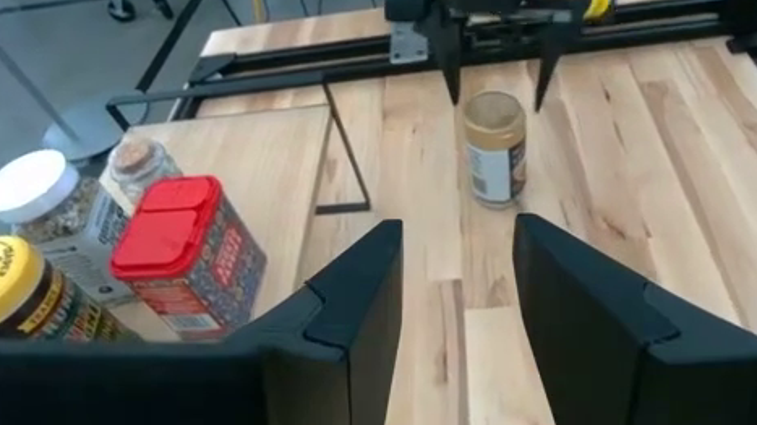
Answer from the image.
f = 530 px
1. Figure out whether the red lid lies left or right of the hand.
I'm going with left.
2. how far the cork-topped jar @ [141, 164] from gripper fingers
Use mm.
It measures 319 millimetres.
3. How much does the wrist need to advance for the fingertips to be even with the red lid (mm)?
Something like 147 millimetres.
